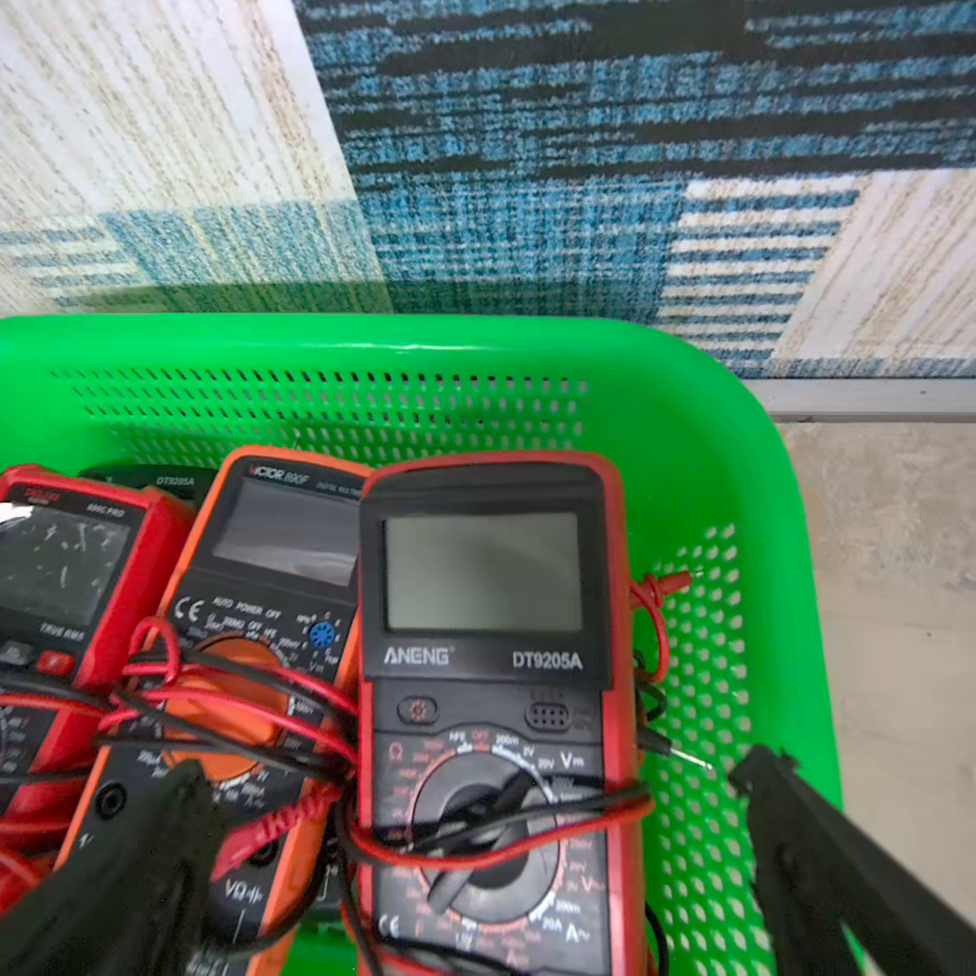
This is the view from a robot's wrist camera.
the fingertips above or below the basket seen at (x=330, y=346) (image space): below
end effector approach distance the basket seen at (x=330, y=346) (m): 0.160
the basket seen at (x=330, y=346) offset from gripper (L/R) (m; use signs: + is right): -0.061
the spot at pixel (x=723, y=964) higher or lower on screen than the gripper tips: lower
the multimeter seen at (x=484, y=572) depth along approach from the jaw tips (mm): 81
